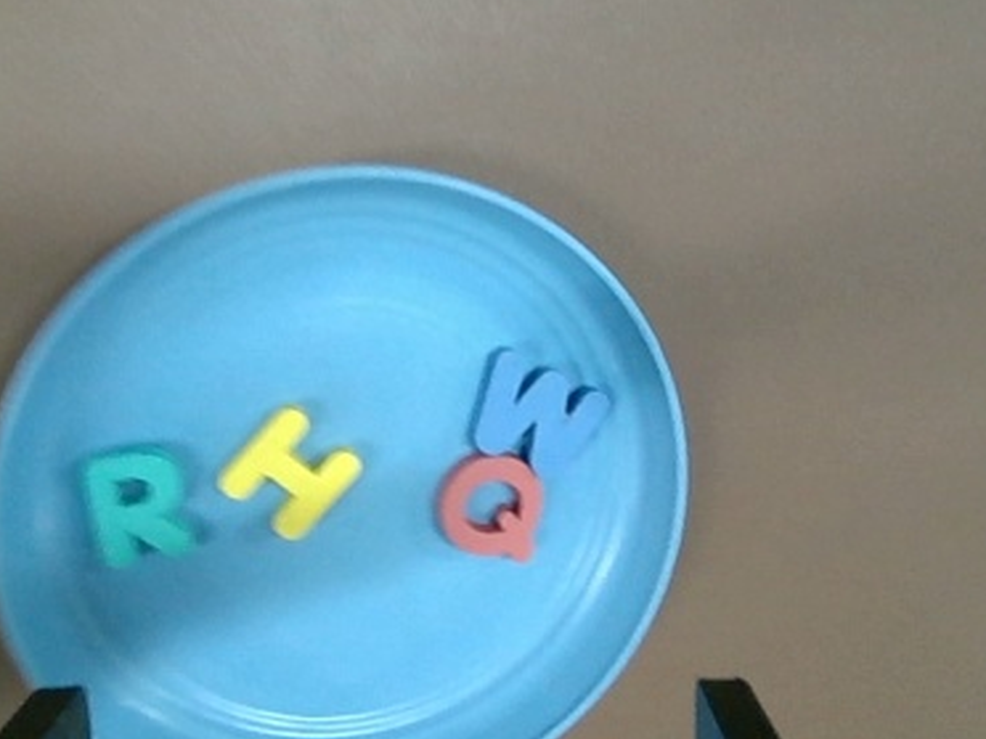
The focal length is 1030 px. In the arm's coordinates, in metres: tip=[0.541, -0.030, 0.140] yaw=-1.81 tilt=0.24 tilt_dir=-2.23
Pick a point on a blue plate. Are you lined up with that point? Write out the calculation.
Blue plate: pixel (348, 674)
Where the gripper would land: (314, 425)
Error right in the image ~ 0.007 m
Error up in the image ~ -0.081 m
Image right, in the arm's axes = (cos(yaw), sin(yaw)) = (cos(-1.81), sin(-1.81)) = (-0.237, -0.972)
Image up, in the arm's axes = (-sin(yaw), cos(yaw)) = (0.972, -0.237)
Move = error right * image right + error up * image up = 0.007 * (-0.237, -0.972) + (-0.081) * (0.972, -0.237) = (-0.080, 0.012) m
Target = tip + move = (0.541, -0.030) + (-0.080, 0.012) = (0.461, -0.018) m
Length of the move = sqrt((-0.080)**2 + 0.012**2) = 0.081 m
Lined up (within 0.02 m)? 0.081 >= 0.02, so no
